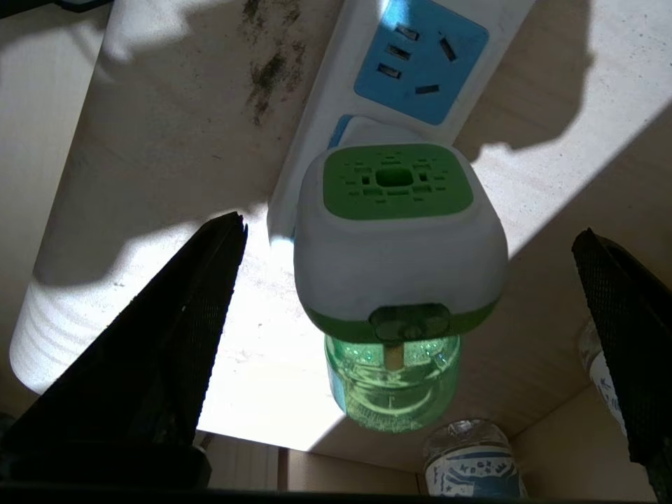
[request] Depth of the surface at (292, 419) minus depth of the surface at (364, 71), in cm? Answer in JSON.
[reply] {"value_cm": 16.5}
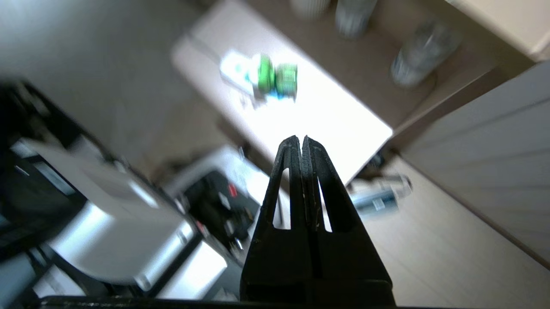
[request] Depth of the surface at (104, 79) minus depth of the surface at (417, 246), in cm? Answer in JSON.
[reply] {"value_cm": 23.2}
